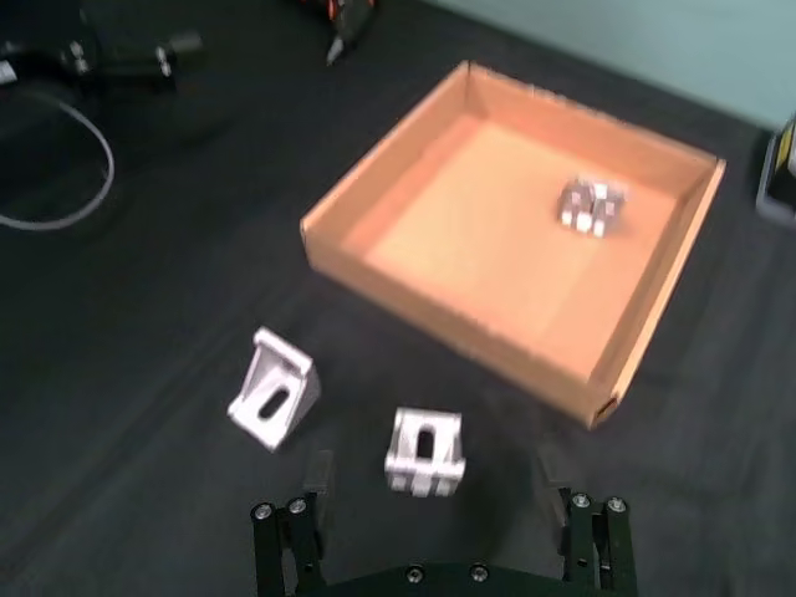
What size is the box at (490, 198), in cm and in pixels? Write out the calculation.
Physical span ~ 20.3 cm
Endpoints: (384, 138), (667, 300)
Span in pixels = sqrt((667 - 384)**2 + (300 - 138)**2) = 326 px
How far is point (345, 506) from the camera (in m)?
0.24
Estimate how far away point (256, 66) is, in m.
0.44
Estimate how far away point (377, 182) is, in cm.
34.1
